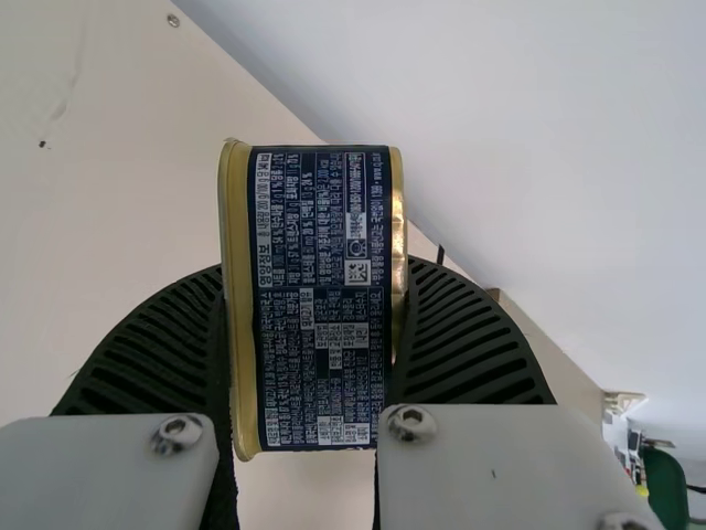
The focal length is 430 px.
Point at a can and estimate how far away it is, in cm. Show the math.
Position in the image: (312, 214)
Opposite edges: (308, 146), (326, 449)
Apparent size = sqrt((326 - 308)^2 + (449 - 146)^2) = 304 px
Real size ≈ 8.0 cm
Distance = focal length * real size / apparent size = 430 * 8.0 / 304 = 11.3 cm
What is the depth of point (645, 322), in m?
0.976
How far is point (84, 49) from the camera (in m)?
0.416
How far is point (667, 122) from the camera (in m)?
0.536
